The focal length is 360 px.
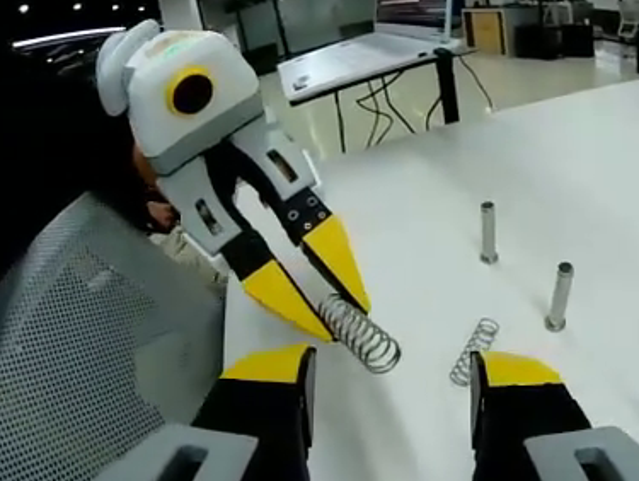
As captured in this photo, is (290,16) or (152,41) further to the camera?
(290,16)

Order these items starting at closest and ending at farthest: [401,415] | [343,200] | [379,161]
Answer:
[401,415] < [343,200] < [379,161]

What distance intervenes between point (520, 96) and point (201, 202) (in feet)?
10.993

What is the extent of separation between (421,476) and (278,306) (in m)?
0.131

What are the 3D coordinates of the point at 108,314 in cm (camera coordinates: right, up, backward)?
(-16.9, -6.2, -24.8)

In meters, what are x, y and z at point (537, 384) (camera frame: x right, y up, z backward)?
(0.052, -0.039, -0.074)

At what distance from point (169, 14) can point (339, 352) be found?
22.091ft

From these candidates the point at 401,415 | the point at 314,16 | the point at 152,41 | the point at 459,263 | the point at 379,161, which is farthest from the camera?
the point at 314,16

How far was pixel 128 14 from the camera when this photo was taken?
4.735m

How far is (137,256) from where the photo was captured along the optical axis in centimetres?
29.8

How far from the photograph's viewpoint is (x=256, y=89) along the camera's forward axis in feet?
0.611

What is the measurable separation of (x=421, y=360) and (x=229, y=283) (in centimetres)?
22.1

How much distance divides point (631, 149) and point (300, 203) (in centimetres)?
48.2

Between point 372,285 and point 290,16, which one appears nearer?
point 372,285

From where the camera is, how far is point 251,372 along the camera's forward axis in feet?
0.335

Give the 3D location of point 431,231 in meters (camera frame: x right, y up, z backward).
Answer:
(0.113, 0.009, -0.353)

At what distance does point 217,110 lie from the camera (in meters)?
0.178

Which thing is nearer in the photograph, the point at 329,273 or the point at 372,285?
the point at 329,273

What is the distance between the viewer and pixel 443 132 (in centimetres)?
55.1

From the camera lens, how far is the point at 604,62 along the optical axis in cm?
318.1

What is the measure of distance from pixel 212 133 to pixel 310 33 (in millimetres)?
6354

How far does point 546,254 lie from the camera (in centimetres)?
27.5

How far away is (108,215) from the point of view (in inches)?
11.15
